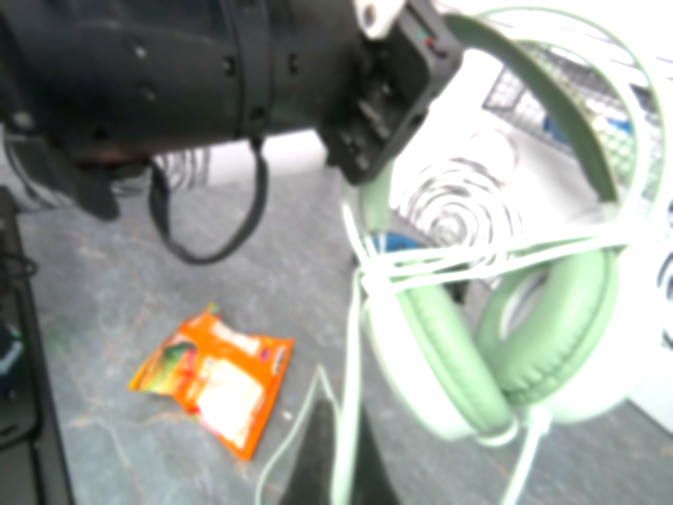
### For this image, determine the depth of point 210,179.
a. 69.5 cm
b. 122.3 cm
a

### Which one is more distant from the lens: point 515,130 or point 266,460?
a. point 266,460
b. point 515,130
b

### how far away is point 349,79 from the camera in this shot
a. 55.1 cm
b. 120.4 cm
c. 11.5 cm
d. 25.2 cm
c

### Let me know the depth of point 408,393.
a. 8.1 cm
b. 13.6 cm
b

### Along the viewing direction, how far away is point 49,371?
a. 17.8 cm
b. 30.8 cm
b

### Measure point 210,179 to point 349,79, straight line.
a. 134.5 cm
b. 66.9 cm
b

